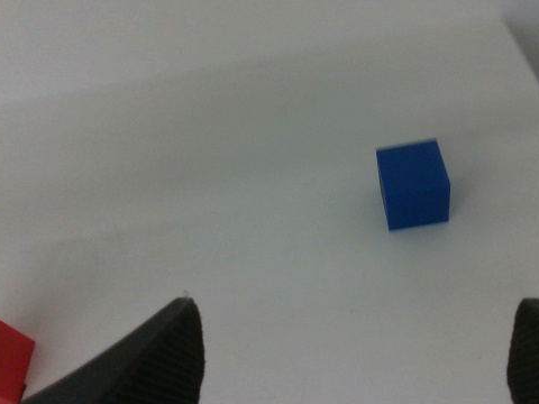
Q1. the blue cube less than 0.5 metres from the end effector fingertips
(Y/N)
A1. Y

